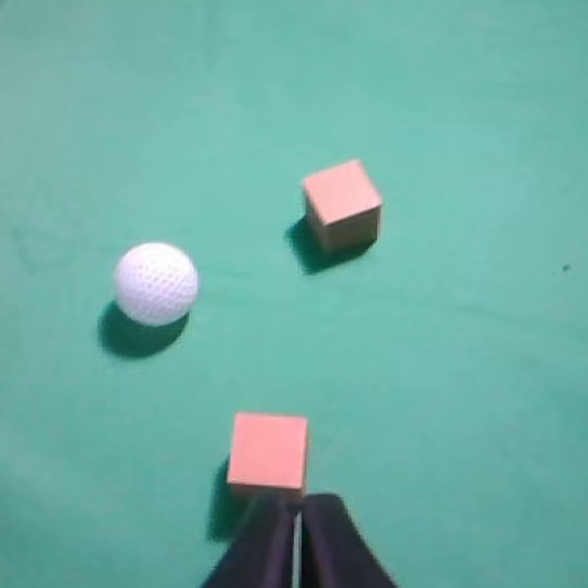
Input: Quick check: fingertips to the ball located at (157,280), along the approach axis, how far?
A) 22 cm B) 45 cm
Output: A
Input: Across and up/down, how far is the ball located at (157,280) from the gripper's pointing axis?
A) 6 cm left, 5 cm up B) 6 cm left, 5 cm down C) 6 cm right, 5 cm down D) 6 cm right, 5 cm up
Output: B
